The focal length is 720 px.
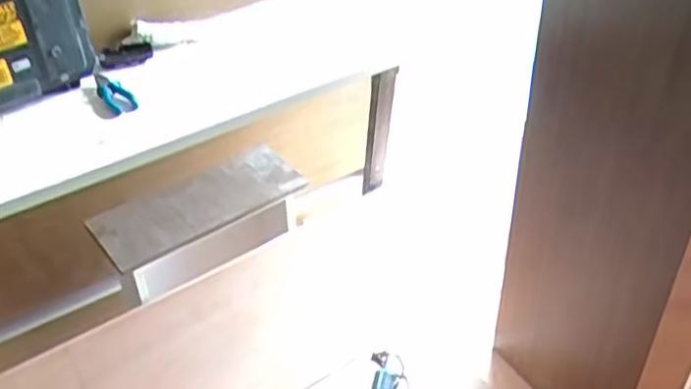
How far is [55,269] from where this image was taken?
5.466 ft

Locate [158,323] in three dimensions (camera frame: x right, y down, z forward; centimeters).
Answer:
(-40.3, 27.8, 155.8)

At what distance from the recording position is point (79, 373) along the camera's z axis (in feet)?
4.931

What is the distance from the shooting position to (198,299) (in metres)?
1.579

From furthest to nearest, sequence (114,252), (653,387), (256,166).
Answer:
1. (256,166)
2. (114,252)
3. (653,387)

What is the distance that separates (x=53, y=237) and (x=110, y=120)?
1.325ft

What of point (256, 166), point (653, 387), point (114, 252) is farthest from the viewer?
point (256, 166)

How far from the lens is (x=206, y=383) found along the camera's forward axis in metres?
1.668

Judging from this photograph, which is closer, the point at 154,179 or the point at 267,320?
the point at 154,179

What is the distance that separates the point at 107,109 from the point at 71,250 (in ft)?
1.420

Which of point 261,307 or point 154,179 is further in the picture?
point 261,307

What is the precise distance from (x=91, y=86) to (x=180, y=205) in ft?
1.070

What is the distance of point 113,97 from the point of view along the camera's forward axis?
137.8 cm

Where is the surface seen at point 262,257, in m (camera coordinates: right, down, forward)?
(-0.188, 0.143, 1.639)

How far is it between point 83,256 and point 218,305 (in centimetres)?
33.7

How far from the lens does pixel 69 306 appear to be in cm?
176.4

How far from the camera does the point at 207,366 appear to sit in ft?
5.446

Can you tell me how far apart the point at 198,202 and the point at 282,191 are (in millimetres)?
187

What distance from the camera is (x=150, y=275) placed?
5.135ft

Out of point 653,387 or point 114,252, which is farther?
point 114,252

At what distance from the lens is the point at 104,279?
1714 millimetres

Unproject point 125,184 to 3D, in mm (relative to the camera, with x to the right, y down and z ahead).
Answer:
(-469, -22, 1538)

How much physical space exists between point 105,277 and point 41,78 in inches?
21.42
